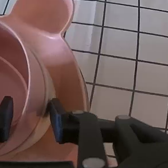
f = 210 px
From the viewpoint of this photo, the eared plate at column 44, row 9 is 22.1 cm away.
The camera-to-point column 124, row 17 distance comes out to 27.3 cm.
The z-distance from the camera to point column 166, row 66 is 25.5 cm.
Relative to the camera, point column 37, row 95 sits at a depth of 12.5 cm.
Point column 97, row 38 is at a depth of 26.7 cm.
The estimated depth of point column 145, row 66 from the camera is 25.6 cm.
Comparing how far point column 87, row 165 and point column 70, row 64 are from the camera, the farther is point column 70, row 64.
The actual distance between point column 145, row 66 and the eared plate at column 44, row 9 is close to 13.8 cm.
